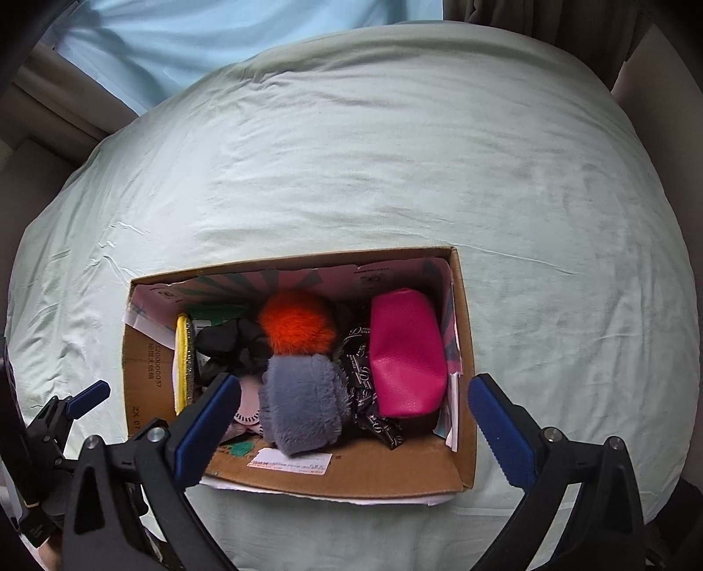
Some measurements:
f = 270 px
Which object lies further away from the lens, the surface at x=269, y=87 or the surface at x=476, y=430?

the surface at x=269, y=87

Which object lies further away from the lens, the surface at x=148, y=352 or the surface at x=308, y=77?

the surface at x=308, y=77

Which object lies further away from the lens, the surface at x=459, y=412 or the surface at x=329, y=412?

the surface at x=329, y=412

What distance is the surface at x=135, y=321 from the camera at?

about 22.0 centimeters

